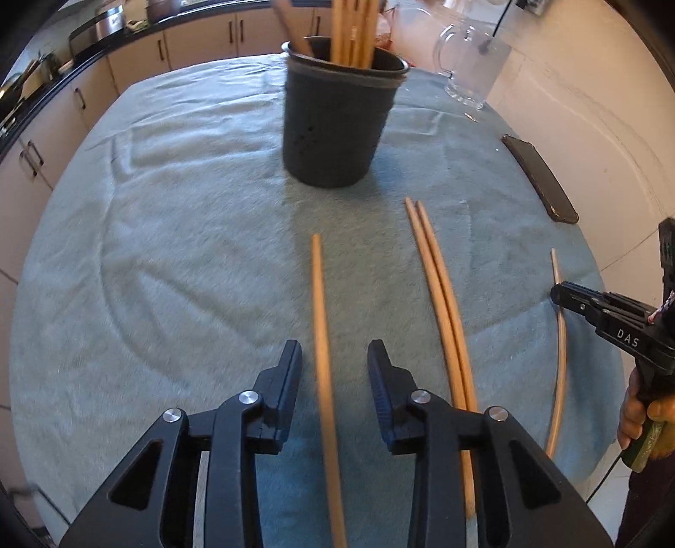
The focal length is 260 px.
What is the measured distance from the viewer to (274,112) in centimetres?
23.1

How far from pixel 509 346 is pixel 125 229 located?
30.9cm

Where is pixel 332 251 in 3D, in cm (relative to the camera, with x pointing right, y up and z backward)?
(-0.2, 2.0, -17.0)

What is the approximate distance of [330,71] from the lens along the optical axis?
0.104m

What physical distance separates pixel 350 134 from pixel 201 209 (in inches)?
4.67

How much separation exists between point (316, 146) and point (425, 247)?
0.341ft

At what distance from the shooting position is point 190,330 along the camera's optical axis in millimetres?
133

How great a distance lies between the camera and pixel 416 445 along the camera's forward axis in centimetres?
6.3

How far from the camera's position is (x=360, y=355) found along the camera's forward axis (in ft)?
0.471

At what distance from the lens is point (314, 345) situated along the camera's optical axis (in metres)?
0.142

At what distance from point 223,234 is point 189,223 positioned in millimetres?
31

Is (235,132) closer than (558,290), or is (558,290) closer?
(558,290)

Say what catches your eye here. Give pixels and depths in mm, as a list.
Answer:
- single chopstick [318,295]: 154 mm
- teal cloth [168,253]: 150 mm
- dark utensil holder [338,126]: 141 mm

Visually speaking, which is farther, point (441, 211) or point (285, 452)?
point (441, 211)

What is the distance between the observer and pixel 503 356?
0.154 meters

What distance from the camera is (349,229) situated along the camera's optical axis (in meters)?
0.178

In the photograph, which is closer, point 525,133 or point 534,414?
point 534,414

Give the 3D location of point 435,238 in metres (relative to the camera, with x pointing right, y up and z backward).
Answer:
(0.075, 0.032, -0.184)
